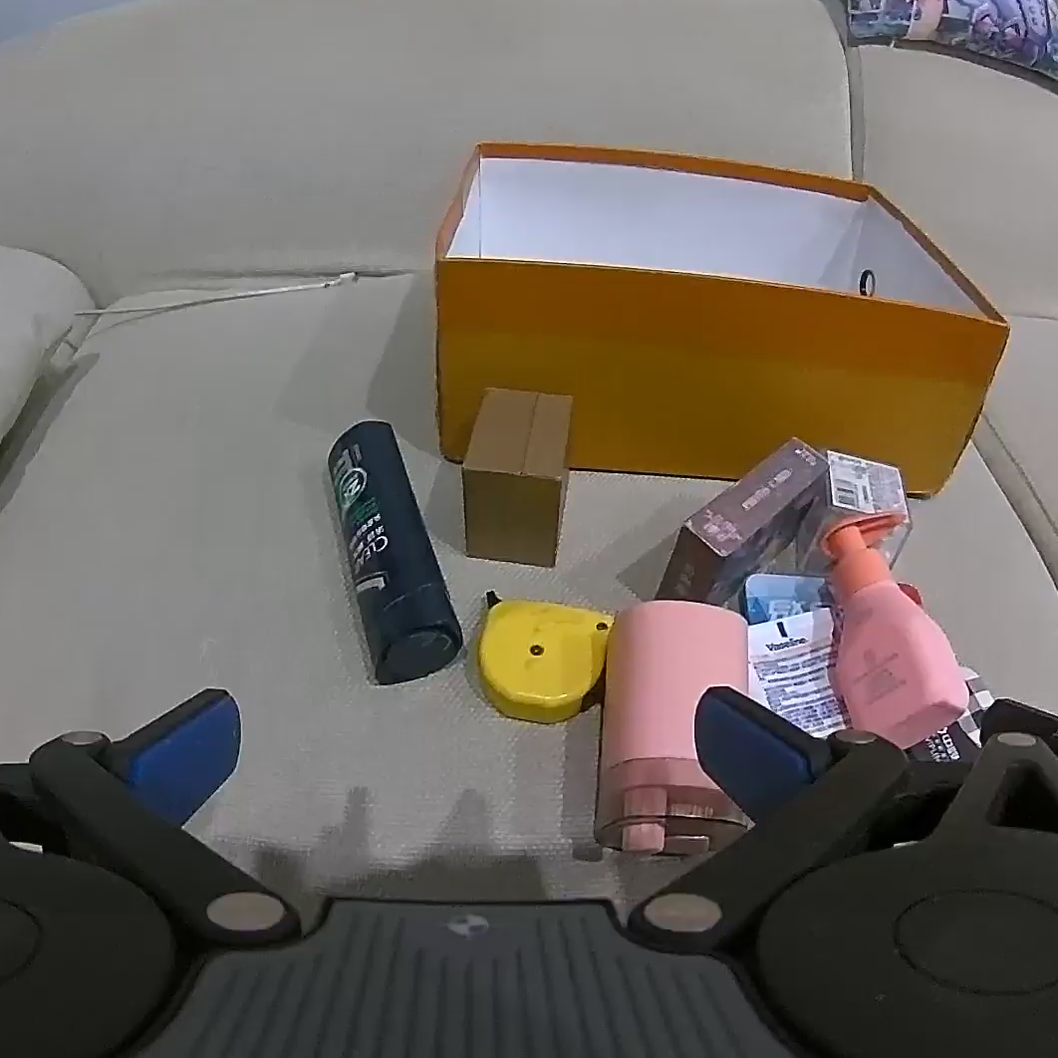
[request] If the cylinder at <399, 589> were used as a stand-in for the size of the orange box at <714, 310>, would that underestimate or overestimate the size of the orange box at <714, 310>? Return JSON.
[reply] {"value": "underestimate"}
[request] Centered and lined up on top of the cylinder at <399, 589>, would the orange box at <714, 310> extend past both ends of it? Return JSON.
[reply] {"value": "yes"}
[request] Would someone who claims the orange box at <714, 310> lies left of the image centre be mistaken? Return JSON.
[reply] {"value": "yes"}
